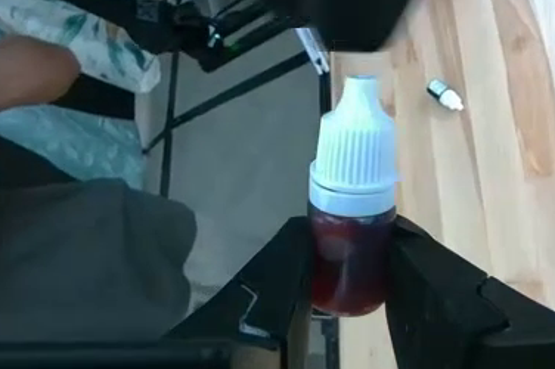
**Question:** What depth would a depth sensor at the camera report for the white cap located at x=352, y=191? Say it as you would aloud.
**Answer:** Nine centimetres

